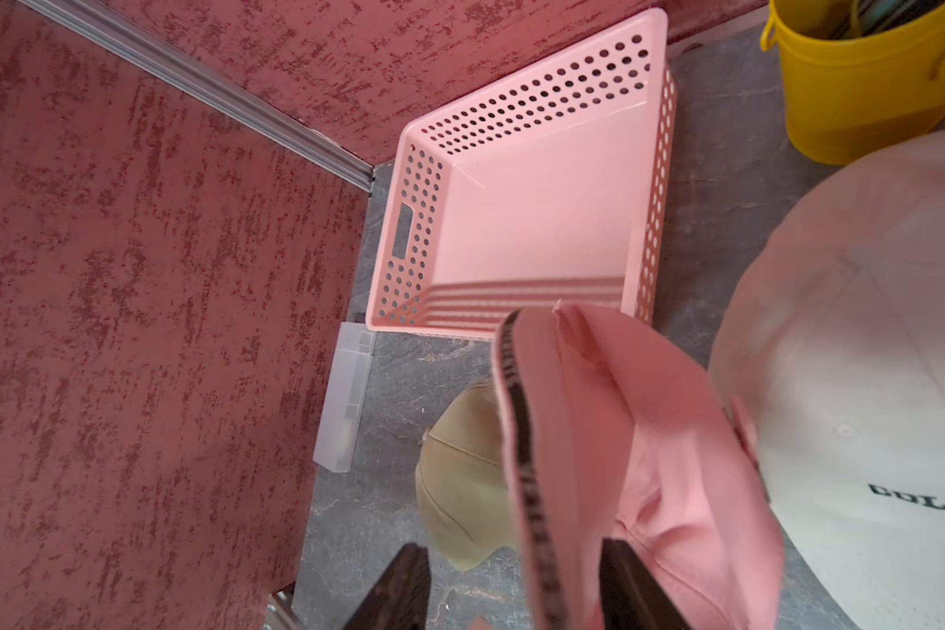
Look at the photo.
L/R of the white cap at column 895, row 355 w.r.t. gripper - right
the pink perforated basket at column 525, row 212 side relative to gripper (left/right) - right
the tan cap at column 459, row 477 left-right relation to gripper - left
the tan cap at column 459, row 477 depth (from camera) - 33.3 centimetres
